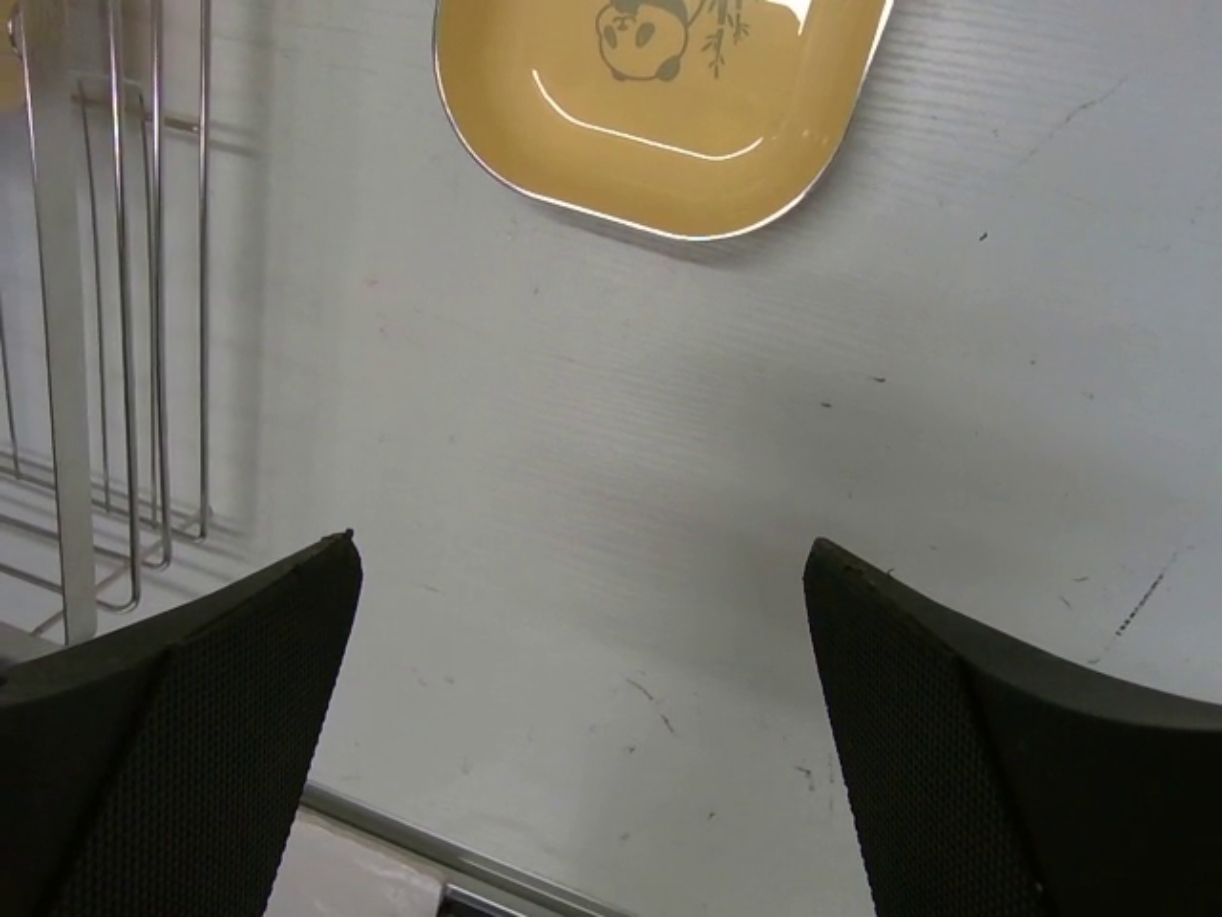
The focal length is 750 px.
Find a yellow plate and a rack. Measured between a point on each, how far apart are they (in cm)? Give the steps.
Yellow plate: at (680, 119), depth ≈ 27.2 cm
Rack: at (104, 467), depth ≈ 40.9 cm
Difference across the image ≈ 33.1 cm
Depth difference = 40.9 - 27.2 = 13.7 cm
Distance = √(difference across the image² + depth difference²) = √(33.1² + 13.7²) = 35.8 cm
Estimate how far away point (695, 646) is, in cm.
34.5
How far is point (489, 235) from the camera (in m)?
0.31
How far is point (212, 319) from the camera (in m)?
0.36
